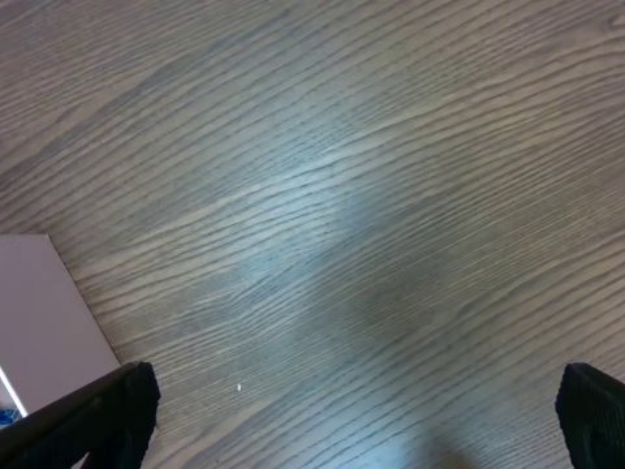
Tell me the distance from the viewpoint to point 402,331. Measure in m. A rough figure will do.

Close to 0.34 metres.

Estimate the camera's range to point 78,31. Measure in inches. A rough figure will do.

Approximately 14 inches.

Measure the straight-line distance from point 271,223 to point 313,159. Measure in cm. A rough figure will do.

Around 6 centimetres, point to point.

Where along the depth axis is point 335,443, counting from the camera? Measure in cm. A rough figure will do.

Close to 35 centimetres.

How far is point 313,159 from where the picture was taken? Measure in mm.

Close to 349 millimetres.

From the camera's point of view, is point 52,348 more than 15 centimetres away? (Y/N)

Y

